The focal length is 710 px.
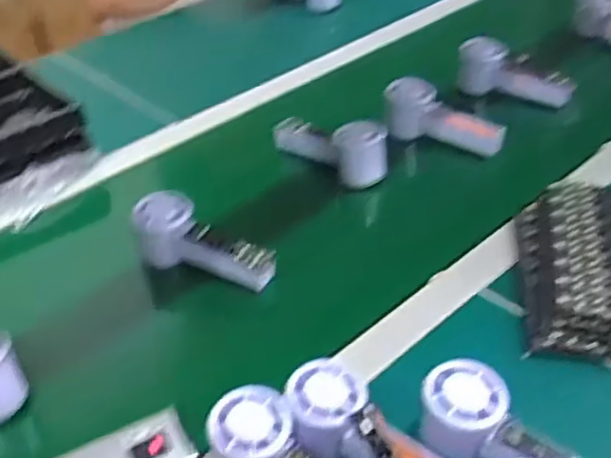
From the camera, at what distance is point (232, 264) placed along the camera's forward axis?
0.690 metres

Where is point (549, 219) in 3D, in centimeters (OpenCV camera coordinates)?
(23.9, -0.9, 69.9)

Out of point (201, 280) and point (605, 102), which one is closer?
point (201, 280)

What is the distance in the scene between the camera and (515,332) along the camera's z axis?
630 mm

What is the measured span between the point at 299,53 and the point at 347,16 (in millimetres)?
115

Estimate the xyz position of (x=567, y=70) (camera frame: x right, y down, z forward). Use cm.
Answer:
(47.0, -28.5, 128.5)

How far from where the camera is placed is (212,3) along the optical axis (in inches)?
55.53

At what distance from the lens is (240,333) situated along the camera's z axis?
85.7 cm

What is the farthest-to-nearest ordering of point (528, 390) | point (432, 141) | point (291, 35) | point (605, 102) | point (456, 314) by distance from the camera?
point (291, 35) → point (605, 102) → point (432, 141) → point (456, 314) → point (528, 390)

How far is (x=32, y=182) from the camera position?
2.732 ft

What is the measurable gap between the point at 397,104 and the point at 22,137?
46.6 cm

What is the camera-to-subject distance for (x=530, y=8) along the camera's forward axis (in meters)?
1.687

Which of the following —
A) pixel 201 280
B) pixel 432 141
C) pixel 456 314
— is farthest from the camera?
pixel 432 141

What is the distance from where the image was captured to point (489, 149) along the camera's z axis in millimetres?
864

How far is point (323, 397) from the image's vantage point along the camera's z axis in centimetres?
51.0

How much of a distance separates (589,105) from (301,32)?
538 mm

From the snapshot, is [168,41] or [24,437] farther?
[168,41]

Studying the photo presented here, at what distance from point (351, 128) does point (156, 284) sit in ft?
0.942

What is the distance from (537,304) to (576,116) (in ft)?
2.453

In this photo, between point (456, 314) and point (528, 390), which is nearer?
point (528, 390)

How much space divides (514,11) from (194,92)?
806 mm

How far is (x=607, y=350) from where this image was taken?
0.594 m

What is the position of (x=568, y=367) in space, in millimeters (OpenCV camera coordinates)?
(215, 113, 585)
